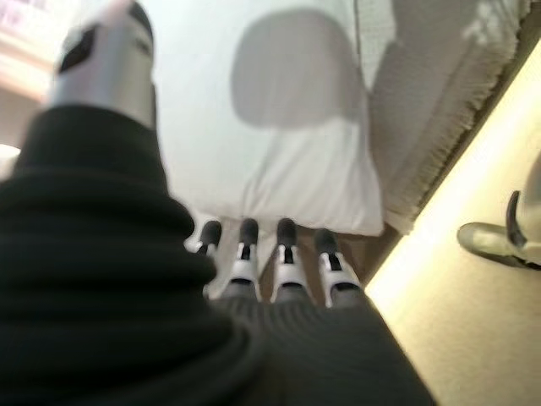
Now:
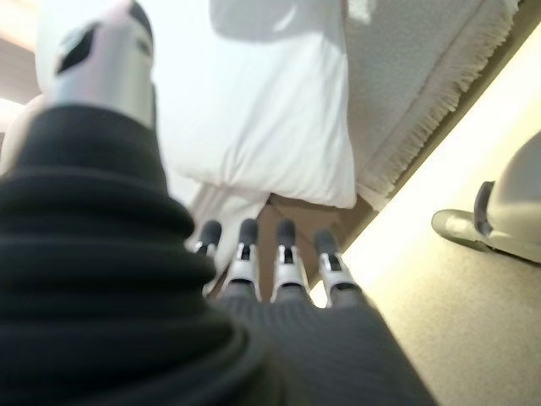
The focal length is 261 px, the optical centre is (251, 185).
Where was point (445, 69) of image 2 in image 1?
[458, 89]
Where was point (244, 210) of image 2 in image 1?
[266, 242]
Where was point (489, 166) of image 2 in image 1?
[508, 177]
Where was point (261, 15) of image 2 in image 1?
[274, 53]
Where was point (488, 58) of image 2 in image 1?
[497, 76]
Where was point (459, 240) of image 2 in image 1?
[488, 255]
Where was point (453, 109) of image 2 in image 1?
[469, 127]
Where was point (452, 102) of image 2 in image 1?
[467, 121]
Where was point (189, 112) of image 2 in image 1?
[207, 148]
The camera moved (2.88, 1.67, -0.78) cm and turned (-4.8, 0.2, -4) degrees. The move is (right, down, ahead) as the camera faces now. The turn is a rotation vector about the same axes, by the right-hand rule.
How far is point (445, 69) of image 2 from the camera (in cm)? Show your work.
Same point in image 1: (458, 89)
Lens distortion: too large to triangulate
Estimated depth ≈ 38.2 cm
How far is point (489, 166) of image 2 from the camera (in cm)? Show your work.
Same point in image 1: (508, 177)
Lens distortion: too large to triangulate
Estimated depth ≈ 52.3 cm
